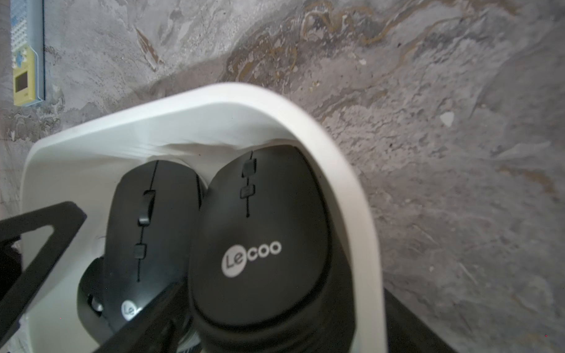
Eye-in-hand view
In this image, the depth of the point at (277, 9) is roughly 0.129 m.
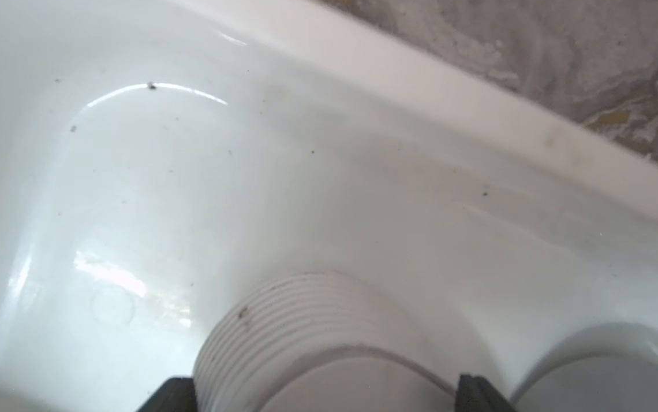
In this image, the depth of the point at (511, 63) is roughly 0.106 m.
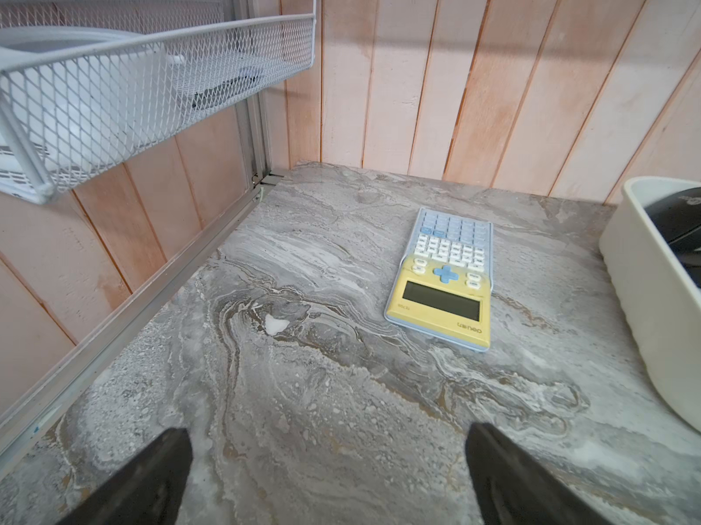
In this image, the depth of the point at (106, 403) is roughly 0.181 m.
